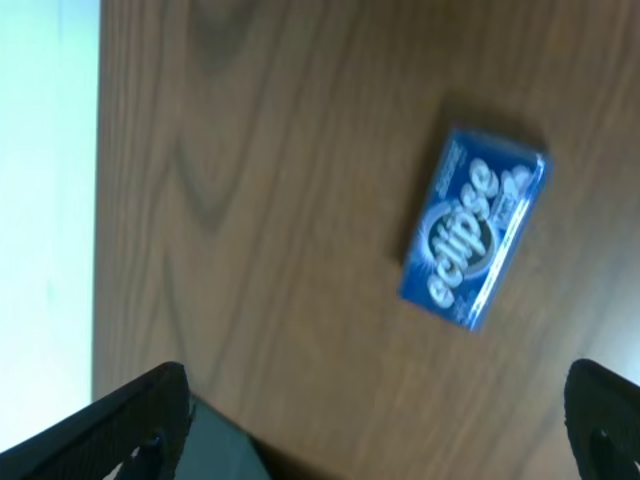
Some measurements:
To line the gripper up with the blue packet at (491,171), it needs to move 1.7 in right.
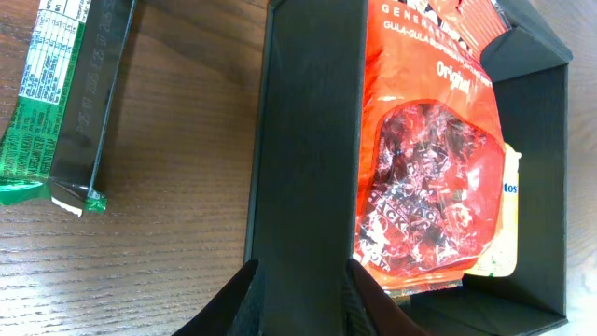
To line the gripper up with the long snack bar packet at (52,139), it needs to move 3.5 in left.
